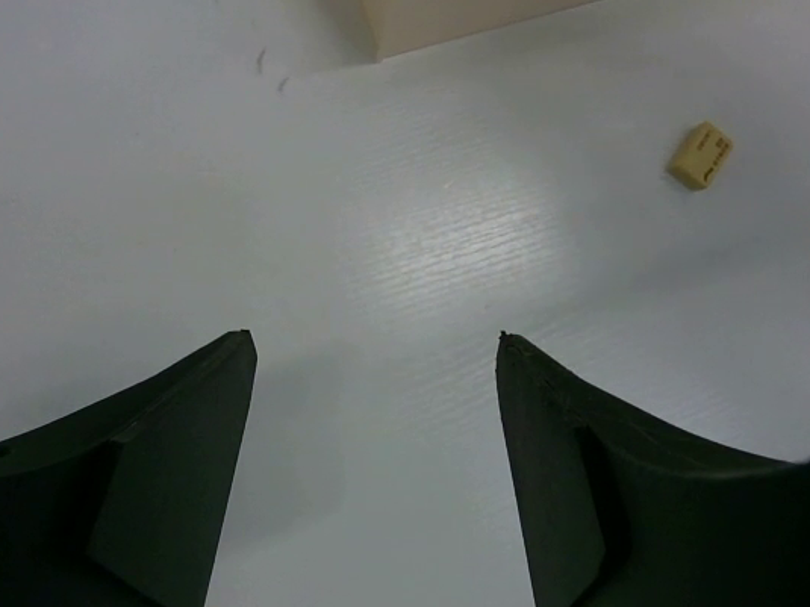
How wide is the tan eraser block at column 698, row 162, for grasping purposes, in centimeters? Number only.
2.6
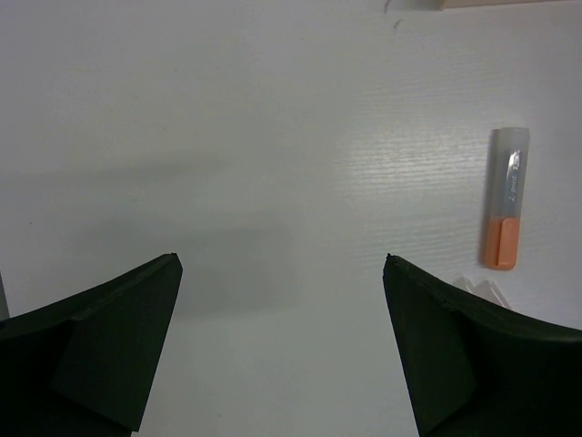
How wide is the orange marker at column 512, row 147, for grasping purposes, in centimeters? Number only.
2.5
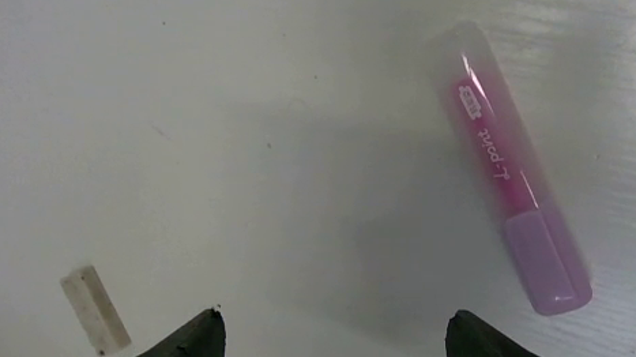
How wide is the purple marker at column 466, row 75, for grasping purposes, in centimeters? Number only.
2.0
